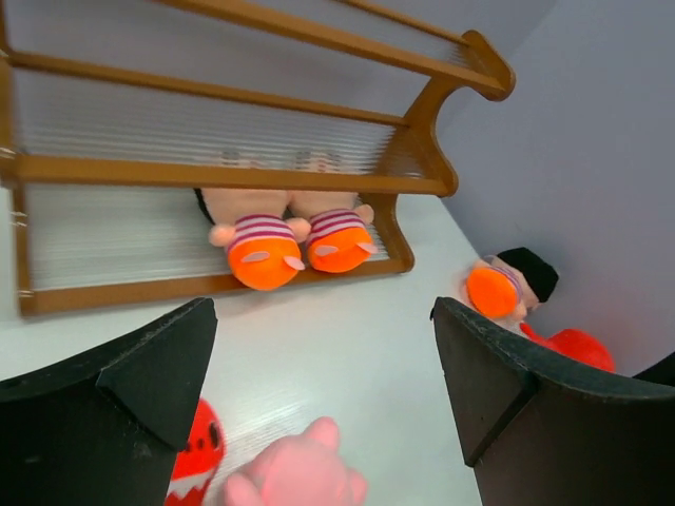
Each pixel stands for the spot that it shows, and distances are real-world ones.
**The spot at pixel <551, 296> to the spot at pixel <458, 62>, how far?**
45.8 cm

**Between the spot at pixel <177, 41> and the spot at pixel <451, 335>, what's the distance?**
43.9 cm

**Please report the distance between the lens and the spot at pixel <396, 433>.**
50.0 cm

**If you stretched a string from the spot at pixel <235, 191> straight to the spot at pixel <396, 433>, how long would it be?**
34.5 cm

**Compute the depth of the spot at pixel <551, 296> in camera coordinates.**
75.1 cm

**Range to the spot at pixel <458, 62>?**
52.1 cm

